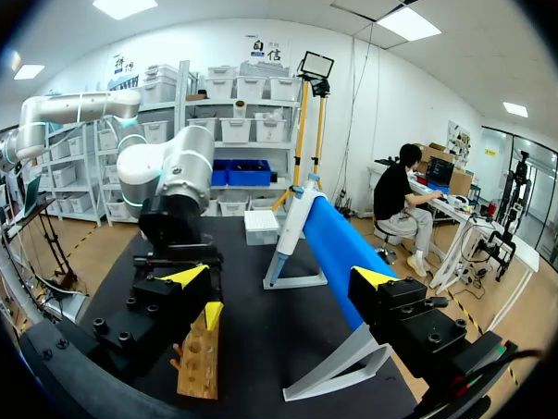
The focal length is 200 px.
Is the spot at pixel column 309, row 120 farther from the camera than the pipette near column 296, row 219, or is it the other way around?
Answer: the spot at pixel column 309, row 120
